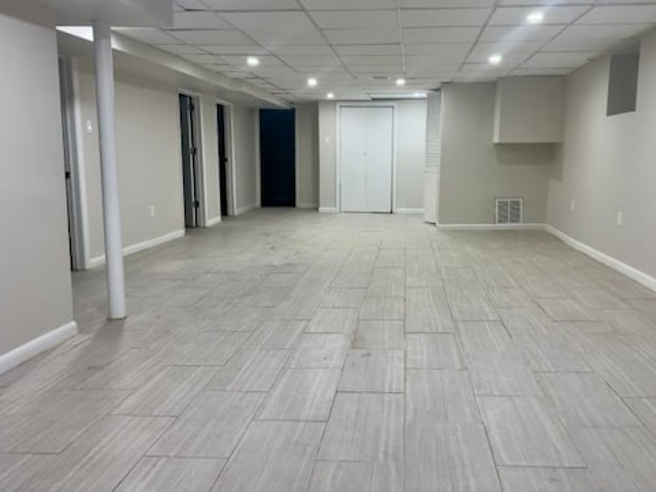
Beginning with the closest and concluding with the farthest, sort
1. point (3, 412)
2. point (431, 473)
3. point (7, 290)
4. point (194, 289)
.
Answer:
point (431, 473) < point (3, 412) < point (7, 290) < point (194, 289)

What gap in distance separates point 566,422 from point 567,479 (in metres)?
0.47

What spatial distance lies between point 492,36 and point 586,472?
4.17 meters

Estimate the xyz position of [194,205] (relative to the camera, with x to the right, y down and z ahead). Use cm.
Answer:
(-211, -64, 908)

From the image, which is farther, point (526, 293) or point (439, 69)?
point (439, 69)

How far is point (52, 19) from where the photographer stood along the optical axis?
3487 mm

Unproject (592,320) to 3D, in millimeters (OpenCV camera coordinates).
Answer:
(1905, 536, 3941)

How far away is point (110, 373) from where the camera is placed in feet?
10.3

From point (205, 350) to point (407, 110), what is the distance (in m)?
8.51

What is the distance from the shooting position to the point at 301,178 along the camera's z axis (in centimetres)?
1215

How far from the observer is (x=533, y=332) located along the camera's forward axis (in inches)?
145

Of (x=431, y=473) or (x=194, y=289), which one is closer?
(x=431, y=473)

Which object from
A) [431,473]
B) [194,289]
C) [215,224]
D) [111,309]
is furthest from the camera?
[215,224]

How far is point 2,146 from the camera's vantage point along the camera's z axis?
123 inches

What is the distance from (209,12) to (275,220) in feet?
18.8

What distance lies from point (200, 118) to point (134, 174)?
7.45 ft

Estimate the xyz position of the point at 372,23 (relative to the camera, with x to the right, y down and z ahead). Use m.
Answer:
(0.37, -1.86, 4.69)

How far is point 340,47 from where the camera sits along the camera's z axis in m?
5.67

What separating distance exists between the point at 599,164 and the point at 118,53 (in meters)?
5.16

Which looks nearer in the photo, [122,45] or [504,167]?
[122,45]

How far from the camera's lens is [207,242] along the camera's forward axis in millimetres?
7593

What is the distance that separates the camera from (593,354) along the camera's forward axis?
10.7ft

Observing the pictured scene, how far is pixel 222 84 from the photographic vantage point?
7.79 metres
